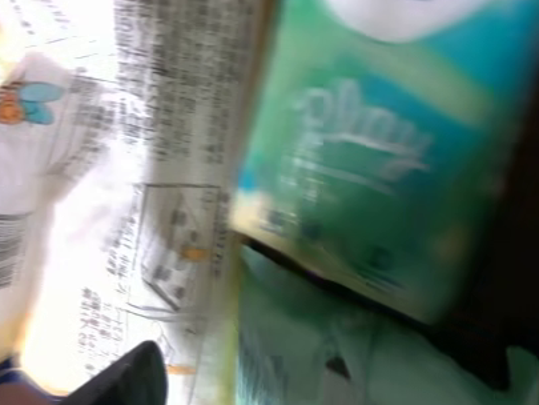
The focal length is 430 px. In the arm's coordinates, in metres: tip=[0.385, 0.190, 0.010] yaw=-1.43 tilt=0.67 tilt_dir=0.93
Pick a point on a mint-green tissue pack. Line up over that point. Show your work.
Mint-green tissue pack: at (407, 51)
Where the gripper would land: (318, 368)
Gap right in the picture ≈ 0.024 m
Gap up in the picture ≈ 0.062 m
Picture right, in the arm's axes = (cos(yaw), sin(yaw)) = (cos(-1.43), sin(-1.43)) = (0.140, -0.990)
Picture up, in the arm's axes = (-sin(yaw), cos(yaw)) = (0.990, 0.140)
Move = gap right × picture right + gap up × picture up = 0.024 × (0.140, -0.990) + 0.062 × (0.990, 0.140) = (0.065, -0.015) m
New position = tip + move = (0.385, 0.190) + (0.065, -0.015) = (0.450, 0.175) m
Length of the move = √(0.065² + (-0.015)²) = 0.067 m
Lined up before the move (within 0.02 m)? 0.067 ≥ 0.02, so no
